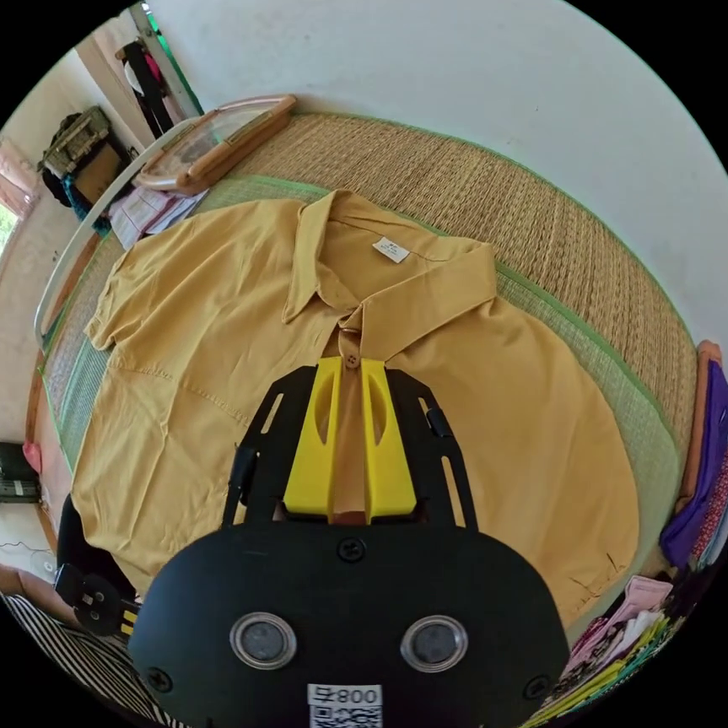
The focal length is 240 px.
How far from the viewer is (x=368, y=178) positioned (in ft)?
0.850

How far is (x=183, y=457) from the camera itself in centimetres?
20.0

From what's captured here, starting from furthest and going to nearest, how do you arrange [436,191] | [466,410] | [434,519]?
1. [436,191]
2. [466,410]
3. [434,519]

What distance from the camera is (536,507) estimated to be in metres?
0.158

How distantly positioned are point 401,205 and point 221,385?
28.5 centimetres

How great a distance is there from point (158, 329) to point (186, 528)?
9.73 inches

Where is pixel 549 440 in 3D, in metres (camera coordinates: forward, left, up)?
(0.171, -0.171, -0.069)

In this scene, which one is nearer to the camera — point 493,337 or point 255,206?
point 493,337

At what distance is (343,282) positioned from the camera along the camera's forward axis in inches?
8.72

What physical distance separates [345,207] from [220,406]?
254 mm

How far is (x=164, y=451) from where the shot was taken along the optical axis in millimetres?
203

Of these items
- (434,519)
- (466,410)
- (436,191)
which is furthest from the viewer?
(436,191)

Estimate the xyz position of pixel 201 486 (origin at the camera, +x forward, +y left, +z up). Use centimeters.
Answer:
(19.2, 17.1, -12.9)

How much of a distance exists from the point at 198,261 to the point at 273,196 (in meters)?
0.134

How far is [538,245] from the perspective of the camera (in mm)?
220

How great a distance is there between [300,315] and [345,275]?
5.9cm

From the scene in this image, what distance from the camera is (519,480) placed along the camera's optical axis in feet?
0.546

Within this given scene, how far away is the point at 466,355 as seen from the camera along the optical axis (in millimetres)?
190

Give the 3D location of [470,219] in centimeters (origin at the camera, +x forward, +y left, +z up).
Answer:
(23.4, -12.6, 16.9)

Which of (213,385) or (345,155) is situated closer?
(213,385)

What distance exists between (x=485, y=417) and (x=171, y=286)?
0.392 m

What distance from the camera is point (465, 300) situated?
0.185 m

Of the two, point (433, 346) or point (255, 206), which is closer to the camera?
point (433, 346)
